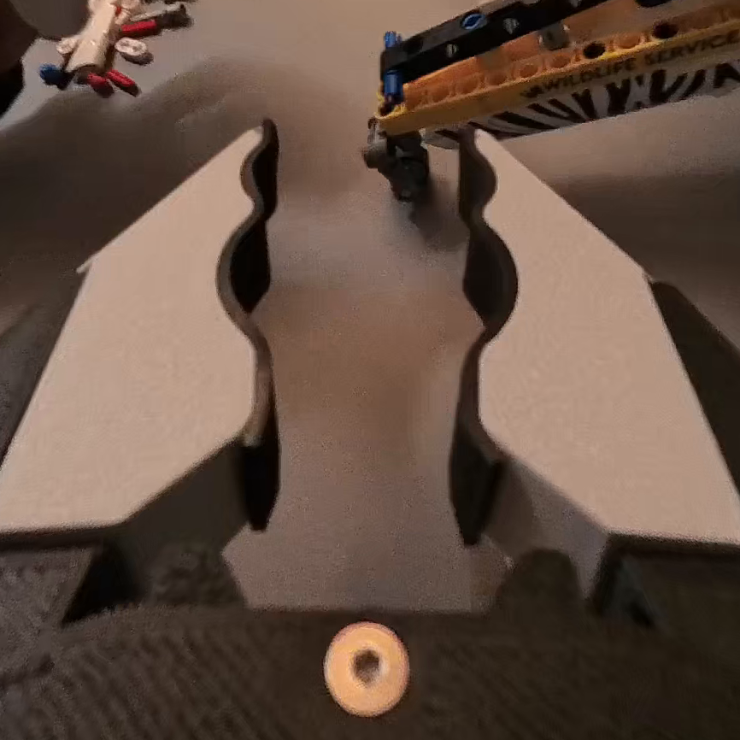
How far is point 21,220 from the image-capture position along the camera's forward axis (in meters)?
0.236

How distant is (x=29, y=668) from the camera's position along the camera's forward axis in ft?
0.187

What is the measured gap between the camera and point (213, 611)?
60 millimetres

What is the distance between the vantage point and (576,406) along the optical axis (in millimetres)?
78

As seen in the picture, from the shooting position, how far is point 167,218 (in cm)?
10.1

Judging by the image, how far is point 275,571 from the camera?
0.579 ft

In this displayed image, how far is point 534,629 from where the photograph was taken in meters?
0.059

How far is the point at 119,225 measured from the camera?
0.227 meters

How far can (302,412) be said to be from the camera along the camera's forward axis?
190mm
